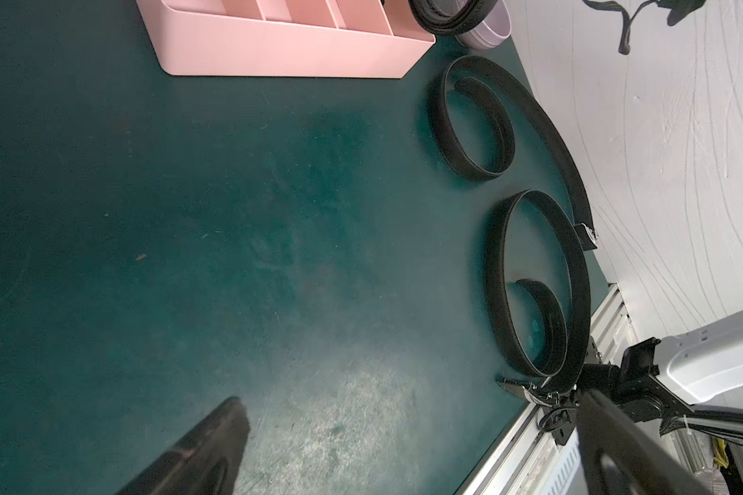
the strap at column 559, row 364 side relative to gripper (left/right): right
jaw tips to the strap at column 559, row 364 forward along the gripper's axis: 271 millimeters
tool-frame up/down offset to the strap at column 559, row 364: down by 264 millimeters
